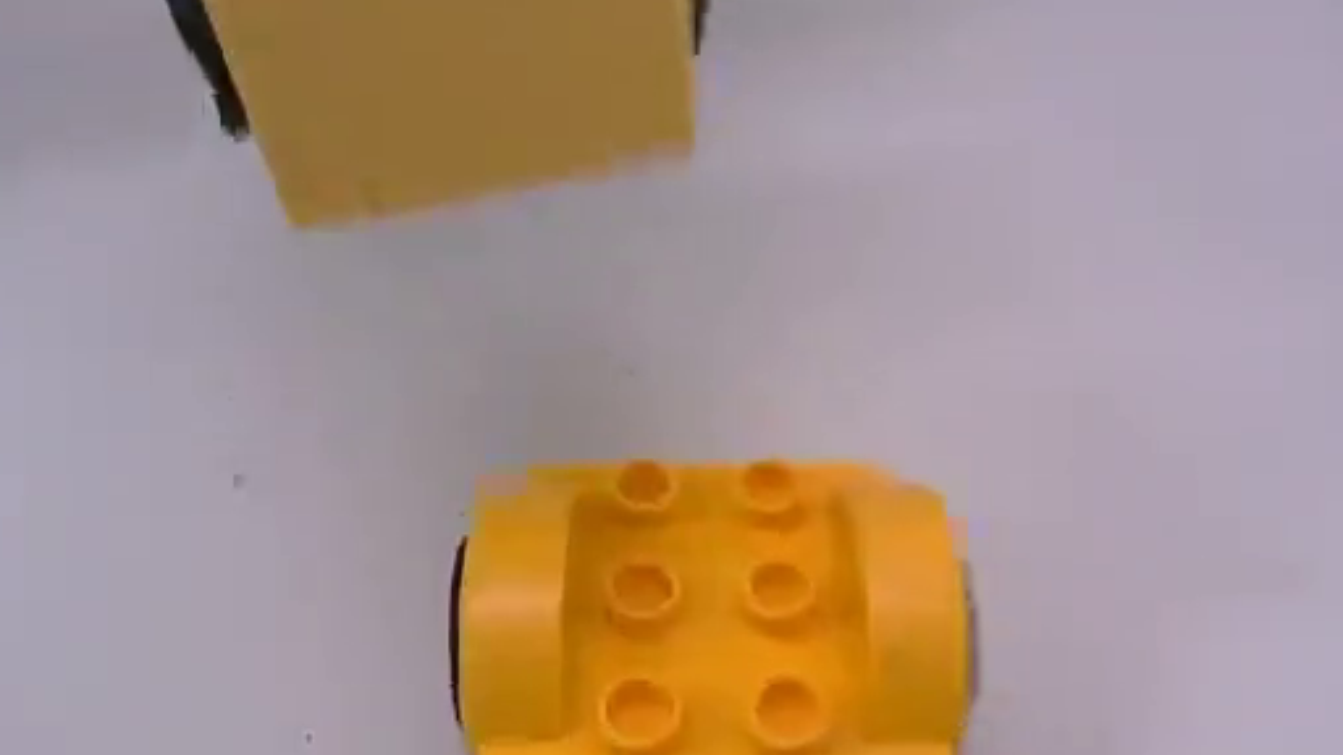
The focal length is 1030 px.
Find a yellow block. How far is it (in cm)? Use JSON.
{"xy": [452, 22], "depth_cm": 7.0}
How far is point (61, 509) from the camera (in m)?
0.167
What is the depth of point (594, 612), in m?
0.122
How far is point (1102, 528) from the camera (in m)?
0.160
